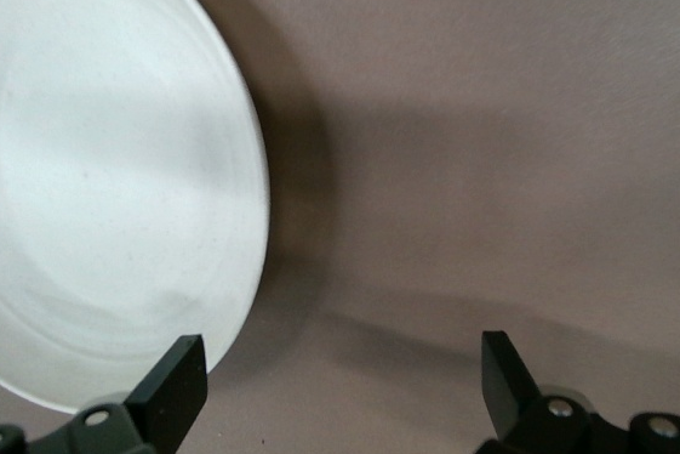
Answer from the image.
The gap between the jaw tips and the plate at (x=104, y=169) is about 13 centimeters.
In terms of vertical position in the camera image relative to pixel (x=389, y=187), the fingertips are further down.
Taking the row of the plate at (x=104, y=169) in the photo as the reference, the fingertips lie below it.
